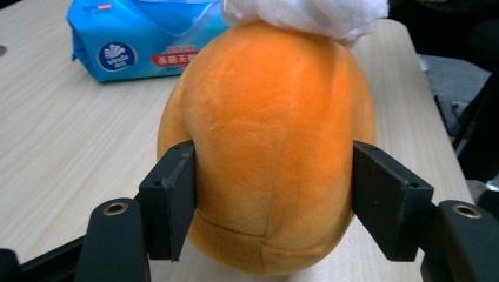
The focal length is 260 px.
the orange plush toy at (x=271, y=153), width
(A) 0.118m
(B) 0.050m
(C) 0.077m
C
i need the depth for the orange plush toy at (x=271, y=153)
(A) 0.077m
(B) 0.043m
A
